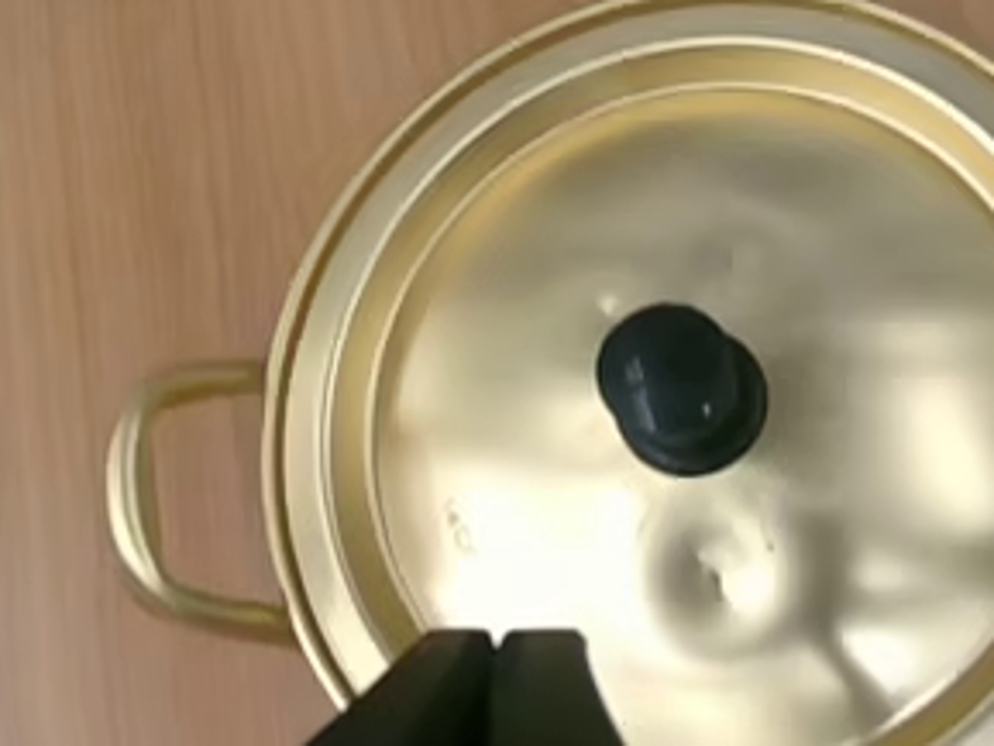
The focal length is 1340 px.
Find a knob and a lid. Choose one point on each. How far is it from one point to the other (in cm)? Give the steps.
Knob: at (682, 386), depth ≈ 22.3 cm
Lid: at (899, 410), depth ≈ 24.3 cm
Difference in the image plane ≈ 4.0 cm
Depth difference = 24.3 - 22.3 = 2.0 cm
Total distance = √(difference in the image plane² + depth difference²) = √(4.0² + 2.0²) = 4.5 cm
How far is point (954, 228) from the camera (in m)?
0.25
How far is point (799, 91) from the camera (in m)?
0.27
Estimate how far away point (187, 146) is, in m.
0.38
